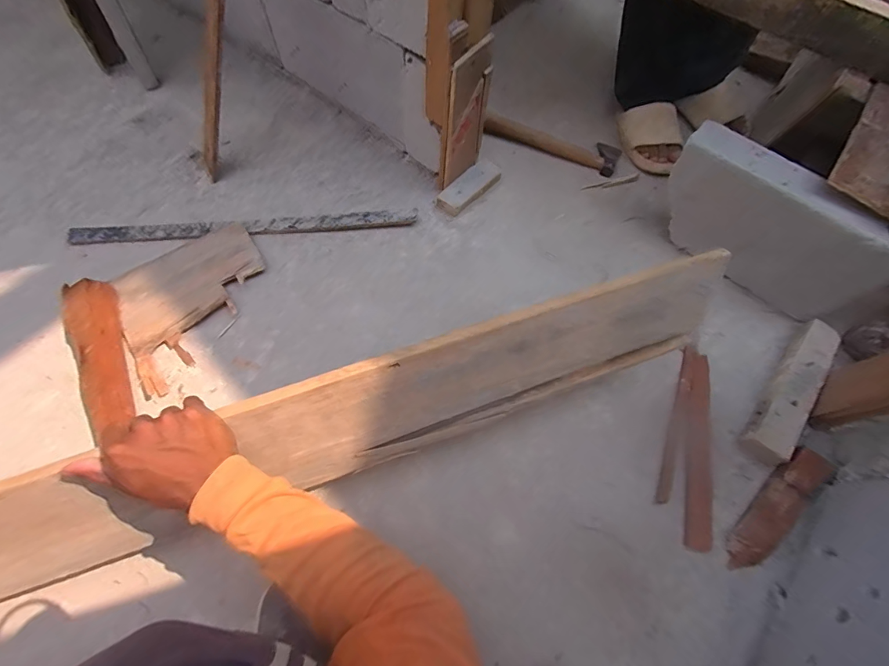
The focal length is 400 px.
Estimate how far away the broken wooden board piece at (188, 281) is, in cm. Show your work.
Edges: (122, 322), (255, 244)
Real size ~ 27.3 cm
Size in the image = sqrt((255 - 122)**2 + (322 - 244)**2) = 154 px
Distance = focal length * real size / size in the image = 400 * 27.3 / 154 = 70.9 cm
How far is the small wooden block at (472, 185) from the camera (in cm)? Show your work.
Edges: (441, 210), (496, 165)
Real size ~ 14.2 cm
Size in the image = sqrt((496 - 441)**2 + (210 - 165)**2) = 71 px
Distance = focal length * real size / size in the image = 400 * 14.2 / 71 = 80.0 cm
